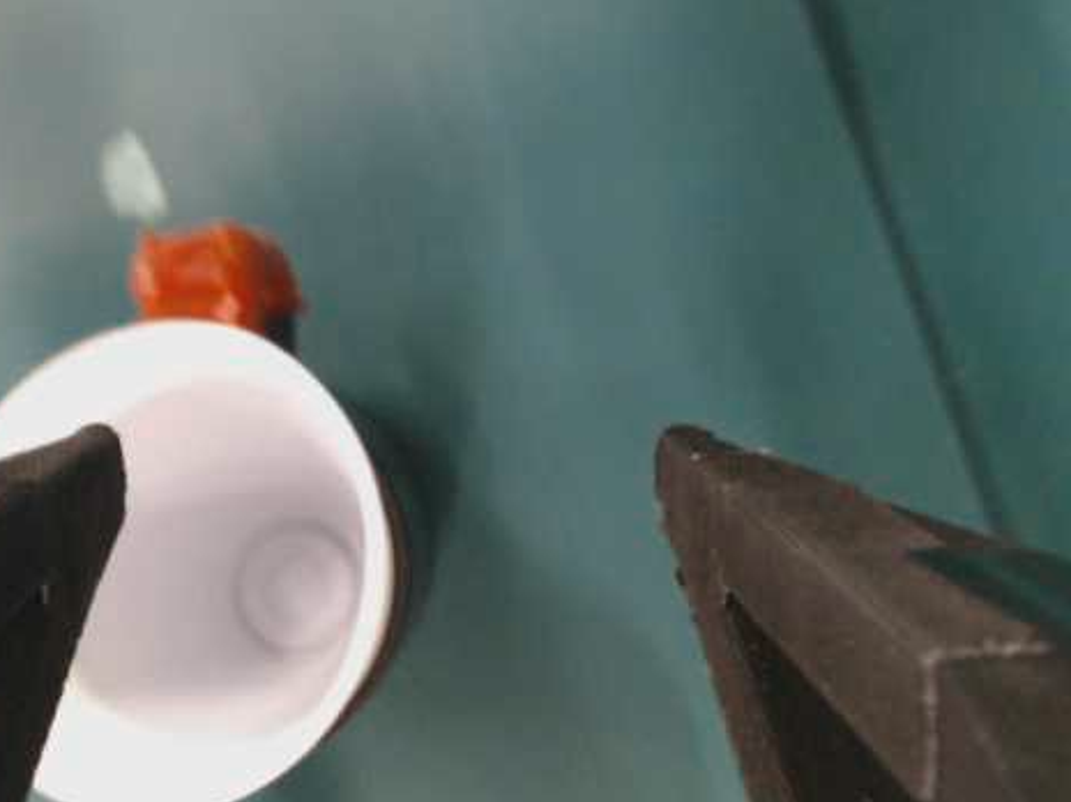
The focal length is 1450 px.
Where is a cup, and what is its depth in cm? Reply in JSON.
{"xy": [240, 621], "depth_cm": 31.3}
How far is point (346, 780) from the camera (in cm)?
32.6
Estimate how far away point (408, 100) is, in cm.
31.5
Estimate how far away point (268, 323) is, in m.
0.272
